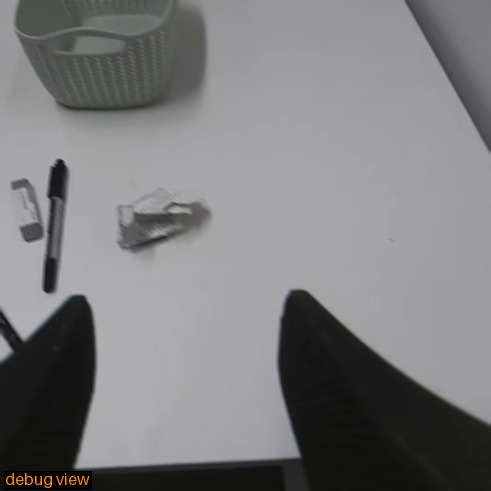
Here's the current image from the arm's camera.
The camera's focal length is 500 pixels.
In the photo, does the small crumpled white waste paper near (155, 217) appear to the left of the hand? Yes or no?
yes
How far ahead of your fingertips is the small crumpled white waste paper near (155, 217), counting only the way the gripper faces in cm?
27.7
